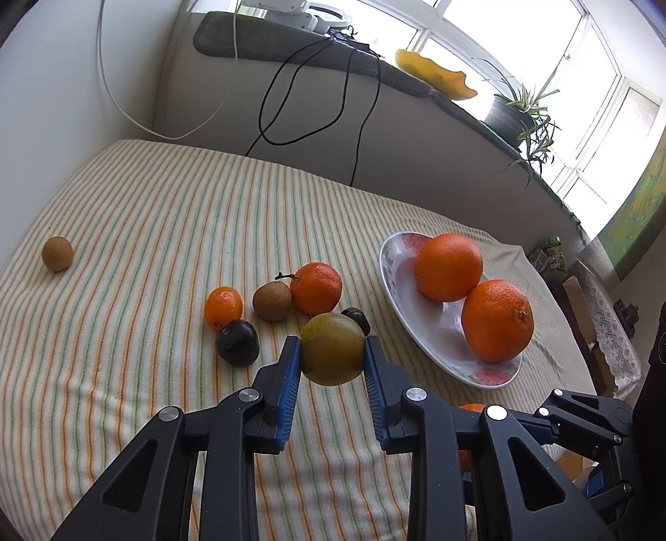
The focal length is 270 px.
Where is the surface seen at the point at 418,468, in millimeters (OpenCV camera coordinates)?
(22, 49, 51)

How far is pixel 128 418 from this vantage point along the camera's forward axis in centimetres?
9.1

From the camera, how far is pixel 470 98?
0.429 meters

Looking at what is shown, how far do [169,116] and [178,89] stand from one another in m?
0.053

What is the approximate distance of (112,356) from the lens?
108mm

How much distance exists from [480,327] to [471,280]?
0.046 meters

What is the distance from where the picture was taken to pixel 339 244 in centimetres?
26.3

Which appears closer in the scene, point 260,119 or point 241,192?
point 241,192

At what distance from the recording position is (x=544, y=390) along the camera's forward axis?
0.233m

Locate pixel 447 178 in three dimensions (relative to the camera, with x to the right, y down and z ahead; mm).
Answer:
(257, -208, 543)

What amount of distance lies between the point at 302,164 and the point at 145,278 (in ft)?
1.263

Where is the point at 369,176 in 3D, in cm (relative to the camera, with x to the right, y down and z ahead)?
(7.4, -19.1, 52.1)

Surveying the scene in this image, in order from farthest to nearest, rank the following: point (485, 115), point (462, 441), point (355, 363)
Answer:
1. point (485, 115)
2. point (355, 363)
3. point (462, 441)

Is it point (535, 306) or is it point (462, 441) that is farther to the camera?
point (535, 306)

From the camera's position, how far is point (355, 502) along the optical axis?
106 millimetres

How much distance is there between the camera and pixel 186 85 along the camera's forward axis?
0.319m

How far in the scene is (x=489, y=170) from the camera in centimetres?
53.8

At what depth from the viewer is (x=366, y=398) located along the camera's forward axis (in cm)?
15.9

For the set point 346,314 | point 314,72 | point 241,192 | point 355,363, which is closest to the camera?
point 355,363

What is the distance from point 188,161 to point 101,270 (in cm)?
17.7

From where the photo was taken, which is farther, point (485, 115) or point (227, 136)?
point (485, 115)

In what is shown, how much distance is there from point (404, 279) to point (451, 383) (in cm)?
10.4

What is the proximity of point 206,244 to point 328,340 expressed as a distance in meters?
0.140
